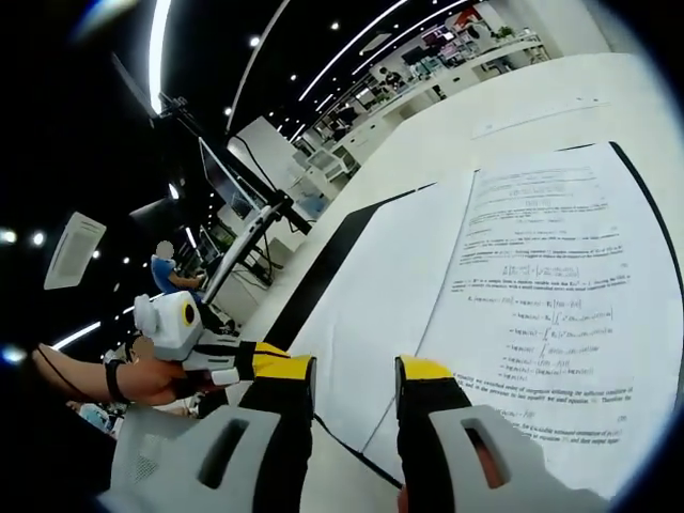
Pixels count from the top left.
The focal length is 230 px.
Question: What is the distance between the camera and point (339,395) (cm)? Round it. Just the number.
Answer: 16

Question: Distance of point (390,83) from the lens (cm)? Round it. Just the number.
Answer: 394

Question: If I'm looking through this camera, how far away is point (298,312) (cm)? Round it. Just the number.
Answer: 33

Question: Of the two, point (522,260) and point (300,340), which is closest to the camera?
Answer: point (522,260)

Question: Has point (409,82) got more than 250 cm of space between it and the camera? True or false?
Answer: True.

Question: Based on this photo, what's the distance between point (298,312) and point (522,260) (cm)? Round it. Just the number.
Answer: 30

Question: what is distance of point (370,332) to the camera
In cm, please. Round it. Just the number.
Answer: 19

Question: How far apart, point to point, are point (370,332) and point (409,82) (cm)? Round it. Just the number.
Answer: 559

